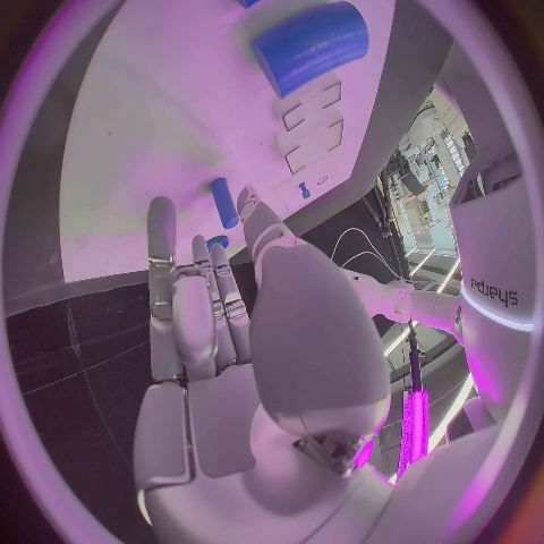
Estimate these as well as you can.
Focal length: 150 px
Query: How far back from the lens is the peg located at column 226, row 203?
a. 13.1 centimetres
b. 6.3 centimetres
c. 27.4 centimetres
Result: a.
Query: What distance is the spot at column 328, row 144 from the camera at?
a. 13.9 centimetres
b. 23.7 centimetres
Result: a.
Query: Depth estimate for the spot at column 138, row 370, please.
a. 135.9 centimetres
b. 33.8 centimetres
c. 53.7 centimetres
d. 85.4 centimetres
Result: c.
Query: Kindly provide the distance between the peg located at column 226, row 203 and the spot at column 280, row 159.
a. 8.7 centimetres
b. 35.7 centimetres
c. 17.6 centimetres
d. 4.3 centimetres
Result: a.
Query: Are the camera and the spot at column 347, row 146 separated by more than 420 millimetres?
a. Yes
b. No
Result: b.
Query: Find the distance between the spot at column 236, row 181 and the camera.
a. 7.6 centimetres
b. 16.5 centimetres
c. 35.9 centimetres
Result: b.
